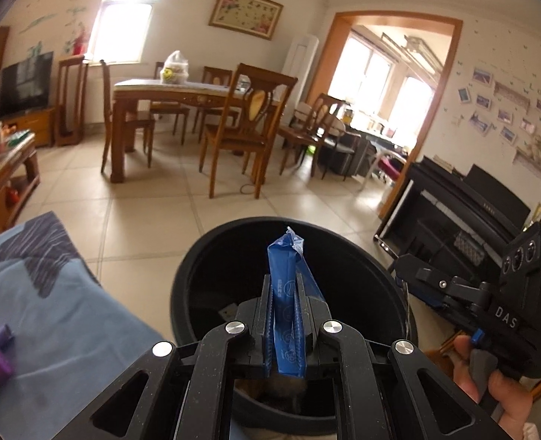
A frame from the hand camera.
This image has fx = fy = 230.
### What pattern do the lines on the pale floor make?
The lines form a grid of large square tiles.

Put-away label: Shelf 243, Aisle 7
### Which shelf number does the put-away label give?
Shelf 243

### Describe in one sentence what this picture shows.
A black gripper holds a crumpled blue item over a round black bin in a home, with wooden dining furniture in the background.

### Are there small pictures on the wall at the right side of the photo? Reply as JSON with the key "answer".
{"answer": "yes"}

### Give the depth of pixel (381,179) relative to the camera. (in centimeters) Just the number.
359.4

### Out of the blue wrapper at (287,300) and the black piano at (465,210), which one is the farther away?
black piano

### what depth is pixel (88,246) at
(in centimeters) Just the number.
99.2

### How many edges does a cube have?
12 edges

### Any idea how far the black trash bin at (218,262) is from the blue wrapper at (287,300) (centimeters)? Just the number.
16.9

